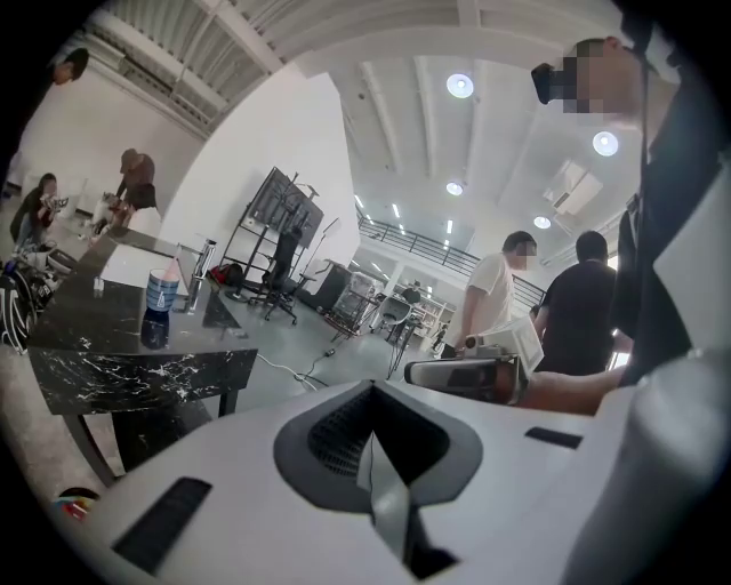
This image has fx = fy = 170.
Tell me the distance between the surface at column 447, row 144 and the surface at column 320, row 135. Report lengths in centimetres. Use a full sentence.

The surface at column 447, row 144 and the surface at column 320, row 135 sit about 456.9 centimetres from each other.

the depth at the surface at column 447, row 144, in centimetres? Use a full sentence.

Measured from the camera, the surface at column 447, row 144 is 433.0 centimetres away.

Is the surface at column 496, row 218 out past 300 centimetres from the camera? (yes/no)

yes

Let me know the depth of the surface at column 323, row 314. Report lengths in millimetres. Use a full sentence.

The camera is separated from the surface at column 323, row 314 by 3181 millimetres.

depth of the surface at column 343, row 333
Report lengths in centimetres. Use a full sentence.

Looking through the camera, the surface at column 343, row 333 is about 270.5 centimetres away.

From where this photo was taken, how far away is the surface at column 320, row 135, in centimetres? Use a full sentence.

From where the picture was taken, the surface at column 320, row 135 is about 223.4 centimetres away.

